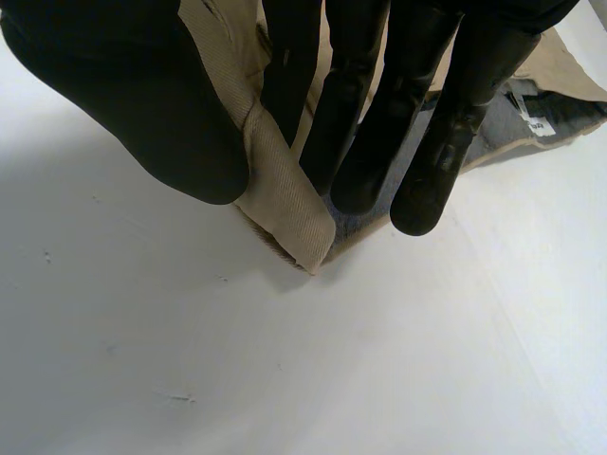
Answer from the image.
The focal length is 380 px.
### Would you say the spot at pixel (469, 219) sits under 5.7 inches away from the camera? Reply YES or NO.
NO

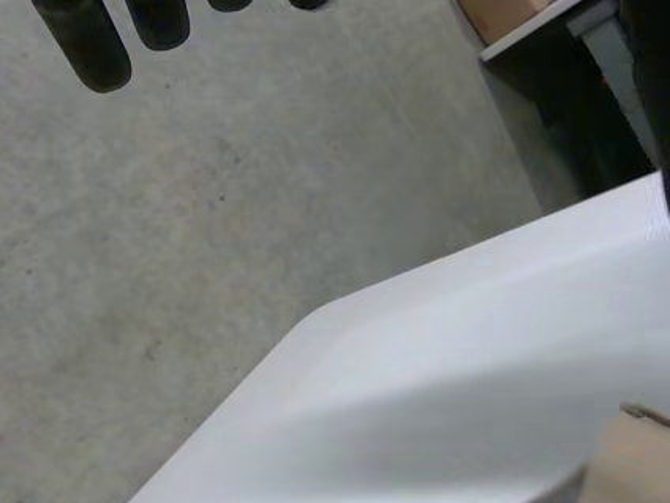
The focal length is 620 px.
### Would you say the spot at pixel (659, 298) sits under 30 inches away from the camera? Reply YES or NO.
YES

